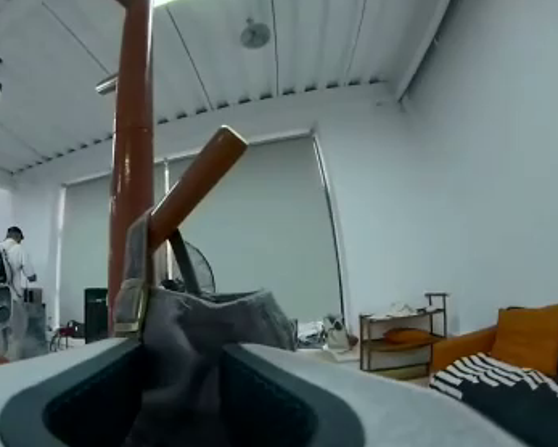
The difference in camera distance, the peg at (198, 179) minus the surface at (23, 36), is -72cm.
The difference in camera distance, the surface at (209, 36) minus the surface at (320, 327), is -71cm.
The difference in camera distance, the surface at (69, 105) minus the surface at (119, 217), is 154cm.
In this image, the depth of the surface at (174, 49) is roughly 158cm.
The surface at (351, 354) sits 209cm from the camera.
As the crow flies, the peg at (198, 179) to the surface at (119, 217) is 7cm.
